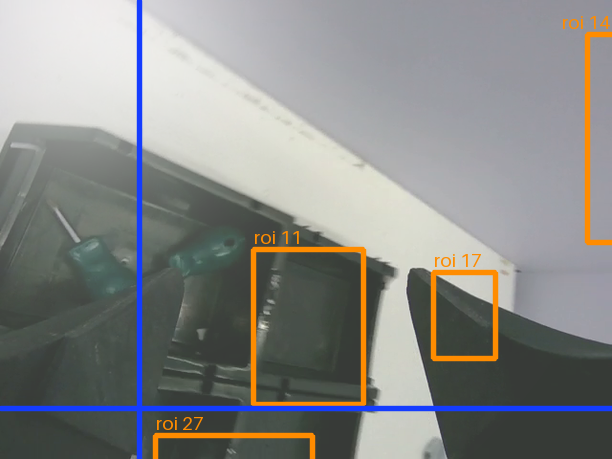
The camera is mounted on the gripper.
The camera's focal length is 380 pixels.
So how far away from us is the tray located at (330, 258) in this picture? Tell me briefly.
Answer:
Estimated at 325 millimetres.
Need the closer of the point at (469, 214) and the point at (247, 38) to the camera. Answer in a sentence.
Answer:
The nearer one is the point at (247, 38).
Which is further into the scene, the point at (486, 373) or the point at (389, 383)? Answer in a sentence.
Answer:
My answer is the point at (389, 383).
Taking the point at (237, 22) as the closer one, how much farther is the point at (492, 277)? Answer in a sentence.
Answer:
My estimate is 339 millimetres.
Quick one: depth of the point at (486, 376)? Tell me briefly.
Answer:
Approximately 85 millimetres.
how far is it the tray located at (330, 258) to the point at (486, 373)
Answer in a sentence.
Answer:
The distance is about 242 millimetres.
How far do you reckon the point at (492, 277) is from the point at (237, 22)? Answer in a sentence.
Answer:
I'd say 561 millimetres.
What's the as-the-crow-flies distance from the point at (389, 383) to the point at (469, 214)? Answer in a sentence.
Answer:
It comes to 267 millimetres.
